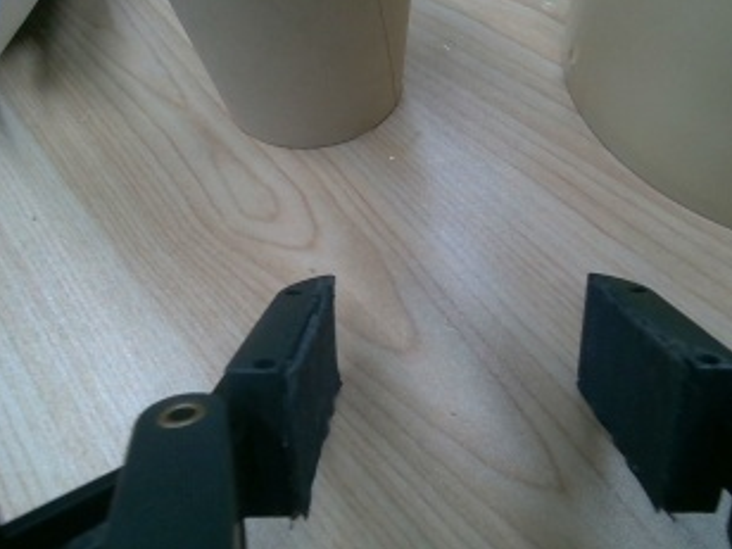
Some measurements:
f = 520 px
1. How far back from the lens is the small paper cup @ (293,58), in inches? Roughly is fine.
The small paper cup @ (293,58) lies at roughly 5in from the camera.
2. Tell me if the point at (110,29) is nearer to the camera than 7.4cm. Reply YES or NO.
NO.
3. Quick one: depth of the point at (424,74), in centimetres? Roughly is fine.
Looking through the camera, the point at (424,74) is about 16cm away.
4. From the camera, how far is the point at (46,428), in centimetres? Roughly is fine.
The camera sees the point at (46,428) at a depth of 11cm.
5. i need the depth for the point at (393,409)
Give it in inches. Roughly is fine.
The distance between the lens and the point at (393,409) is 4in.
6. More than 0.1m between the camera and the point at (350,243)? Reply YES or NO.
YES.
